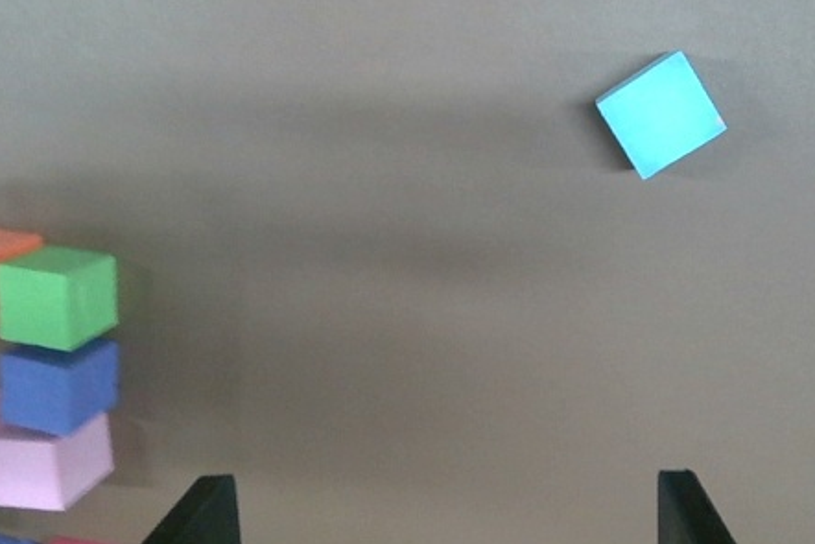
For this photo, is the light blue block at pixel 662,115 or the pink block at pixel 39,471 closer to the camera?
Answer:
the light blue block
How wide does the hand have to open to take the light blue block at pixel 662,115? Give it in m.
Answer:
0.061m
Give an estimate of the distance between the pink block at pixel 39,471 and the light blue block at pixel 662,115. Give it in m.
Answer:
0.540m
